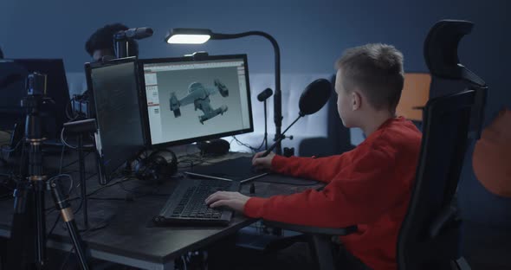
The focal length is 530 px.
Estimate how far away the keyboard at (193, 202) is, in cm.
147.4
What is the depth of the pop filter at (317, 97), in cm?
195.3
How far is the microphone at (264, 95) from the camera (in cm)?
229.9
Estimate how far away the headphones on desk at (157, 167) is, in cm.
193.1
